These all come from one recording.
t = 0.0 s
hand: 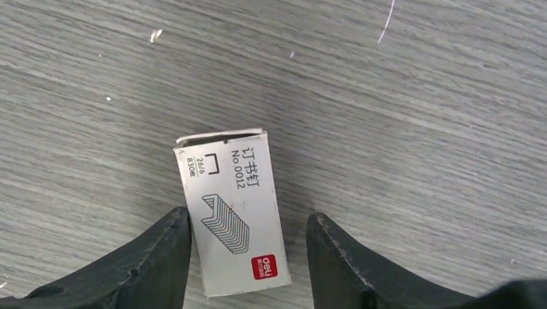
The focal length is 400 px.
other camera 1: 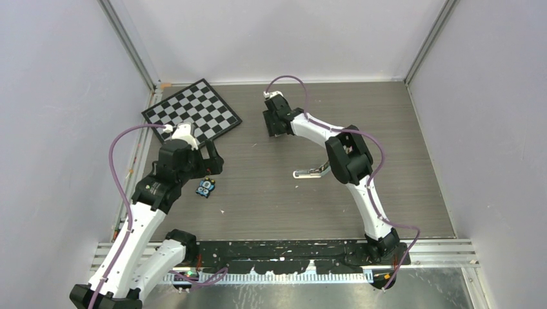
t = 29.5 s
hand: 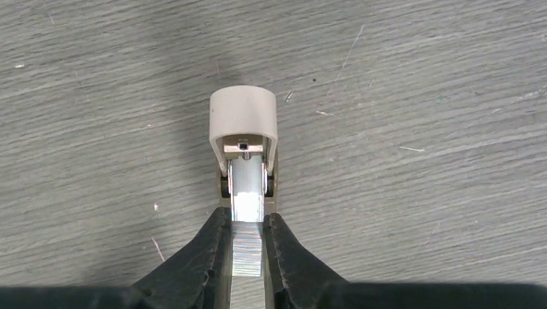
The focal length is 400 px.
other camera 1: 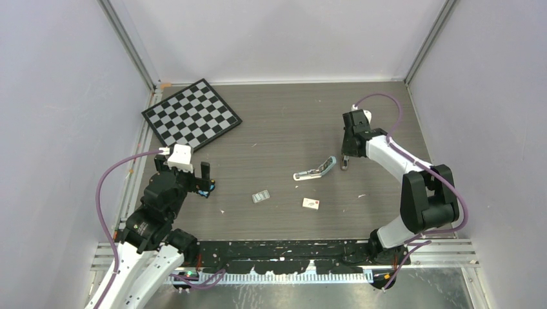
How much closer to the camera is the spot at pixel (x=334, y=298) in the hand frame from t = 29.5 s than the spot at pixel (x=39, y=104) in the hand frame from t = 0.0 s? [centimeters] 10.4
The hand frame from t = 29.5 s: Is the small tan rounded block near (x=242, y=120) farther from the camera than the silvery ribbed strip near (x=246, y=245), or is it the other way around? silvery ribbed strip
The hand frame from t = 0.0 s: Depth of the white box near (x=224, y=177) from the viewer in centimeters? 13.1
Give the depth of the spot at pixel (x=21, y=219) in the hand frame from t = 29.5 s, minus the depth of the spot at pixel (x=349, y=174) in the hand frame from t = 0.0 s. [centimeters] 4.6
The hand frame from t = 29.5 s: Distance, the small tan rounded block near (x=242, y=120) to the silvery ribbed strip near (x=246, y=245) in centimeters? 5.2
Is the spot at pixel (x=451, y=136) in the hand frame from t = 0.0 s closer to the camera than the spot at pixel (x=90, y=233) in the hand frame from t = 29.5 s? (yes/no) Yes
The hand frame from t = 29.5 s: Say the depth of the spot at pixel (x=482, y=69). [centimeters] 19.3
